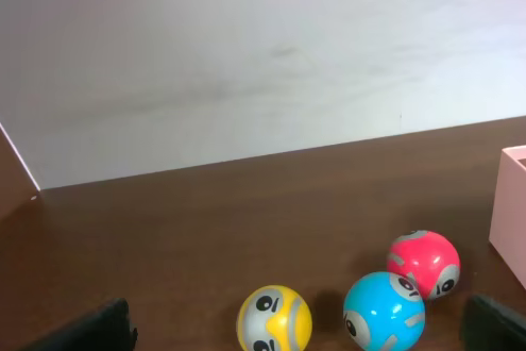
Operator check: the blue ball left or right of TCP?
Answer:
right
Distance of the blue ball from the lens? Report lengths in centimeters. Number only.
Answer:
23.3
